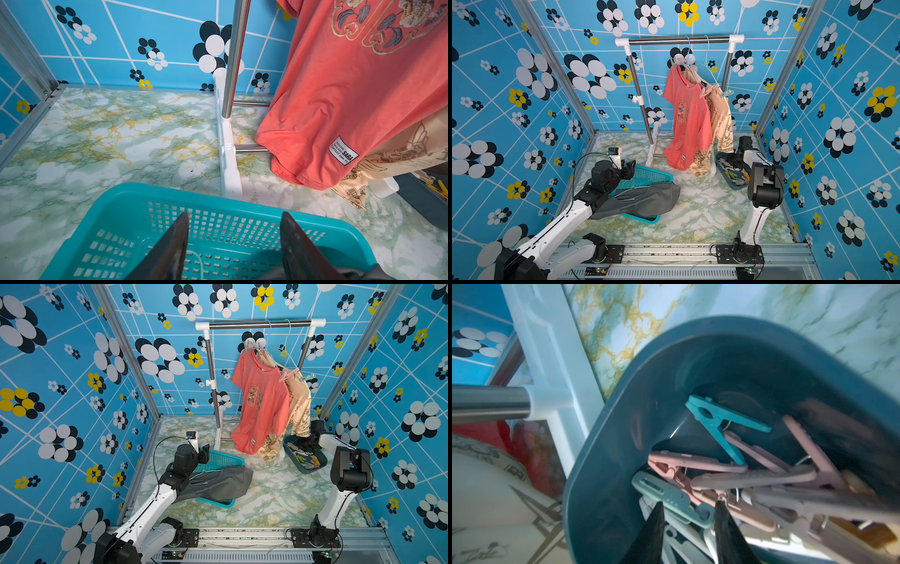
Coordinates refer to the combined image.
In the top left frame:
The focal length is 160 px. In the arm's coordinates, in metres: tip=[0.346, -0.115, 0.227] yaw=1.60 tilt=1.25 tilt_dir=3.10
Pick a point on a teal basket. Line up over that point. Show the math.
Teal basket: at (115, 196)
Spot straight below the gripper: (204, 264)
Offset right in the picture ≈ -0.120 m
Offset up in the picture ≈ 0.049 m
Picture right, in the arm's axes = (cos(yaw), sin(yaw)) = (cos(1.60), sin(1.60)) = (-0.029, 1.000)
Picture up, in the arm's axes = (-sin(yaw), cos(yaw)) = (-1.000, -0.029)
Move = offset right × picture right + offset up × picture up = -0.120 × (-0.029, 1.000) + 0.049 × (-1.000, -0.029) = (-0.046, -0.121) m
New position = tip + move = (0.346, -0.115) + (-0.046, -0.121) = (0.300, -0.236) m
Length of the move = √((-0.046)² + (-0.121)²) = 0.129 m
Already lined up (within 0.02 m)? 0.129 ≥ 0.02, so no
